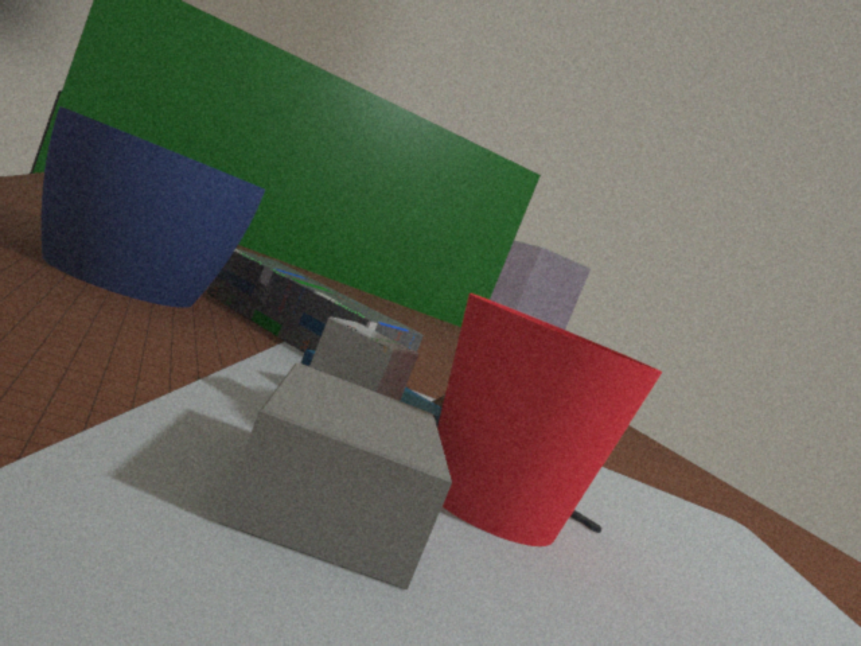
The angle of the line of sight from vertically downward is 85°.
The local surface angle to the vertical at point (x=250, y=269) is 1°.
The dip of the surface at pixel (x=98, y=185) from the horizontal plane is 82°.
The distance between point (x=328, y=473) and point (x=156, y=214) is 0.292 m.
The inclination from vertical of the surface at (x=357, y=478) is 0°.
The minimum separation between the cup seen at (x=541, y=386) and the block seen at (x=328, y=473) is 0.012 m.
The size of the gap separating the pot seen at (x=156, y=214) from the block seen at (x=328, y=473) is 0.209 m.
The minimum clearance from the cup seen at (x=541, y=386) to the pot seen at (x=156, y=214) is 0.209 m.
